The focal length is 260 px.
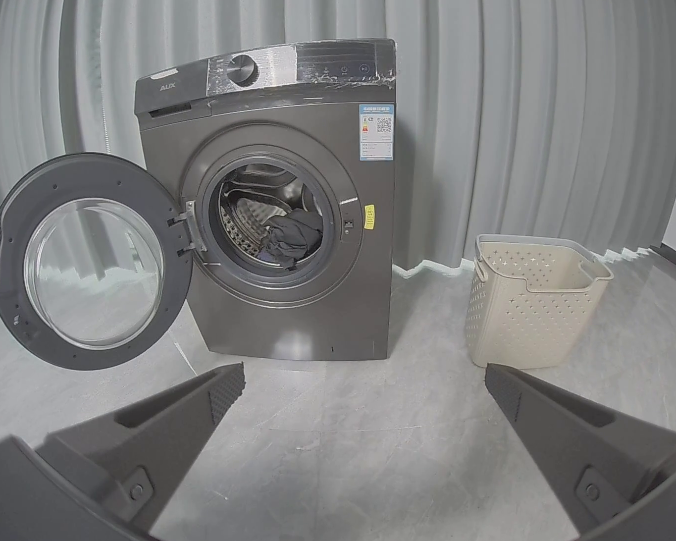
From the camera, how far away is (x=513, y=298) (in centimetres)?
57.2

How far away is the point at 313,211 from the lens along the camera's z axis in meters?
0.775

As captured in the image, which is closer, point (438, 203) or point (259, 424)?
point (259, 424)

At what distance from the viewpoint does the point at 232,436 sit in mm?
610

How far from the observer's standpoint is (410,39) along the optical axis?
72.9 cm

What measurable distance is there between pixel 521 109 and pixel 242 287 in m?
1.321

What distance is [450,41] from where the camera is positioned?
28.59 inches

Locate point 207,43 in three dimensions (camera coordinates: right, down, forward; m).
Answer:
(-0.577, -0.924, 0.767)

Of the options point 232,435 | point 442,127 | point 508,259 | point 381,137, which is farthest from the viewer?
point 442,127

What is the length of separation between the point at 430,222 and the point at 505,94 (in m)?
0.685

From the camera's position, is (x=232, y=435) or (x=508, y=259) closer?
(x=232, y=435)

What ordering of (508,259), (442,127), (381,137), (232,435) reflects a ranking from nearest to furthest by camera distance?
1. (381,137)
2. (232,435)
3. (508,259)
4. (442,127)

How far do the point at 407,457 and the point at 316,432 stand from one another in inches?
9.21

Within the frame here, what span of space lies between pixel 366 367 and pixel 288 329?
0.885 feet

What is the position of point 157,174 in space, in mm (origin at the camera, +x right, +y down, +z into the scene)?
(-445, -220, 532)

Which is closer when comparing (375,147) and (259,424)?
(375,147)

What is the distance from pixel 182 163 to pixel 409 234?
3.137 feet

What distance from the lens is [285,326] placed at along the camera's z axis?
29.09 inches

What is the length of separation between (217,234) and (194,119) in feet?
0.939

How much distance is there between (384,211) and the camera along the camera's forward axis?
1.775 ft

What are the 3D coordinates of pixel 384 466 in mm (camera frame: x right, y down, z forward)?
(100, 467, 529)

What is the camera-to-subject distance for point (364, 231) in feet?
1.864

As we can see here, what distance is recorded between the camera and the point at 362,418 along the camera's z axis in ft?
2.125
